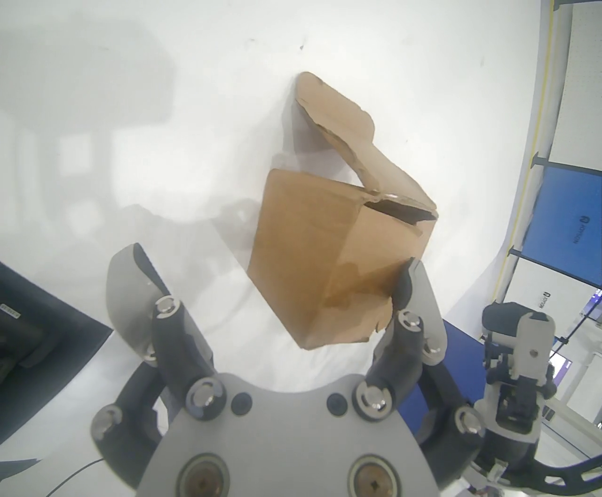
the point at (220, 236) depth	154 millimetres
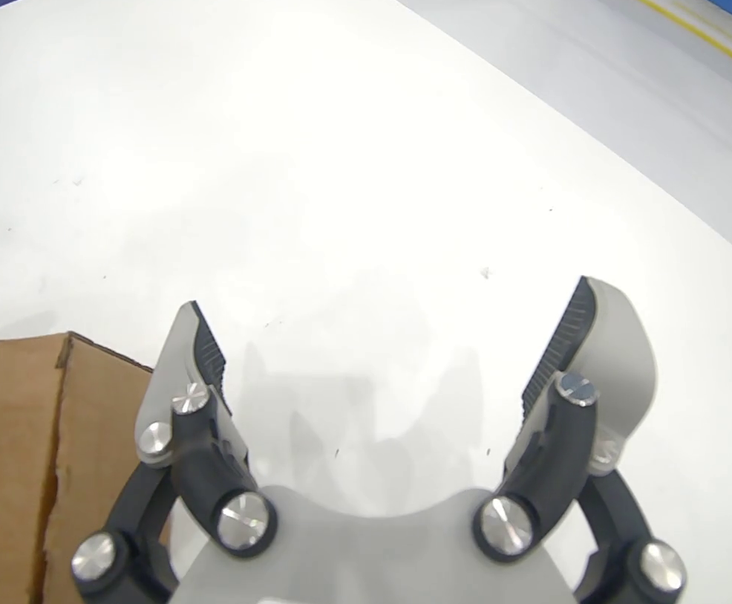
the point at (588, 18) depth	1692 millimetres
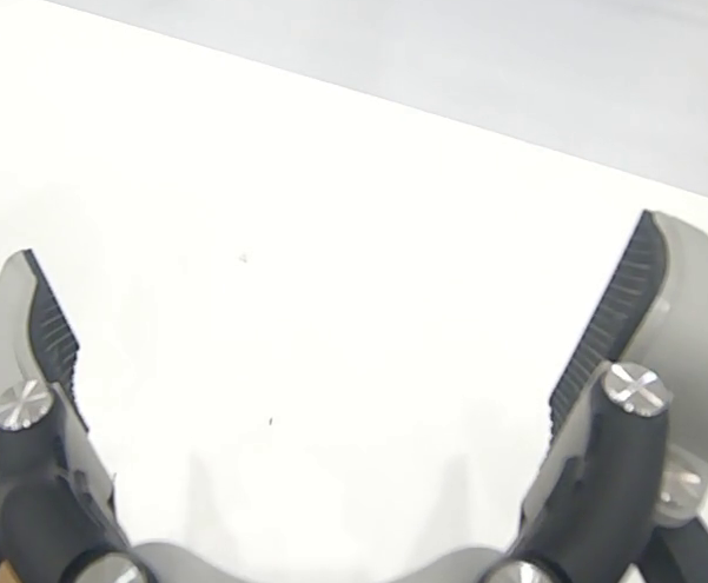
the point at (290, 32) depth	1704 millimetres
